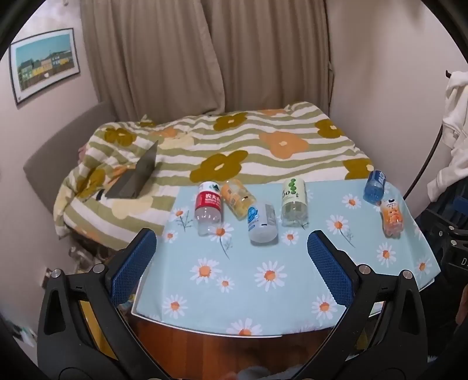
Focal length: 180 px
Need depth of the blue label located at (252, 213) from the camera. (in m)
Depth: 0.379 m.
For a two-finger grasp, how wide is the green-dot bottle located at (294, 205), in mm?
It's about 59 mm across.
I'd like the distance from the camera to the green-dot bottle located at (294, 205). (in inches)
15.0 in from the camera.
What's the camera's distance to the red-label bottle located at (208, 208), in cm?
About 40.1 cm.
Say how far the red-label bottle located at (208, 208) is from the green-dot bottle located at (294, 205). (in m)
Best guess: 0.192 m.
